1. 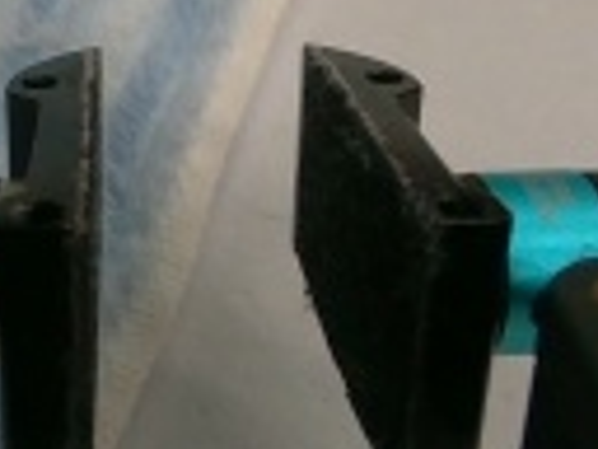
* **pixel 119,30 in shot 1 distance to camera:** 14.2 centimetres.
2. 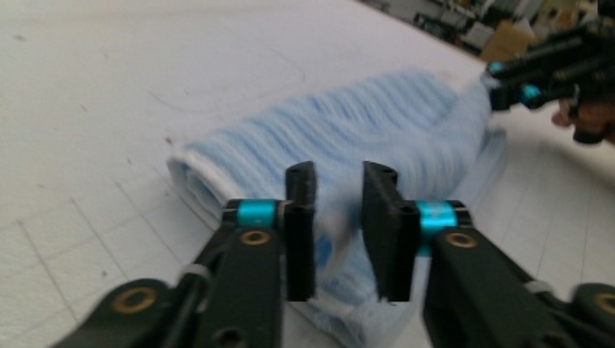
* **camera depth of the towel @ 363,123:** 23.5 centimetres.
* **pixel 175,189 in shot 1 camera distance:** 13.3 centimetres.
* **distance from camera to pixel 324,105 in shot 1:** 10.0 centimetres.
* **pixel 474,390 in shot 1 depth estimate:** 8.1 centimetres.
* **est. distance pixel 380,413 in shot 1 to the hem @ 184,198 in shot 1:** 5.3 centimetres.
